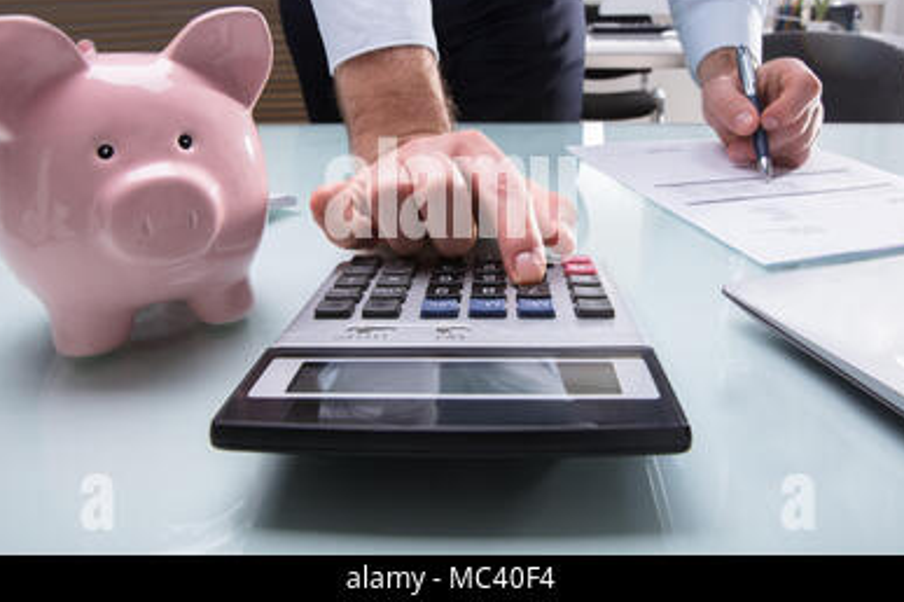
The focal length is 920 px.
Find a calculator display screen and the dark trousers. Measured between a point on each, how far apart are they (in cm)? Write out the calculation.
Calculator display screen: pixel (456, 379), depth ~ 35.1 cm
Dark trousers: pixel (477, 15), depth ~ 101.6 cm
Gap across the image ~ 29.4 cm
Depth gap = 101.6 - 35.1 = 66.5 cm
Total distance = sqrt(gap across the image**2 + depth gap**2) = sqrt(29.4**2 + 66.5**2) = 72.7 cm
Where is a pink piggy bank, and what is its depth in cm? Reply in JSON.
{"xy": [122, 169], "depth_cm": 37.6}
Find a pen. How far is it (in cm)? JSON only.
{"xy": [755, 101], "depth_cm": 74.1}
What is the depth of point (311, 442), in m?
0.316
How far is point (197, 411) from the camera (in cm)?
37.3
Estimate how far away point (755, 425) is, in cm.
36.4
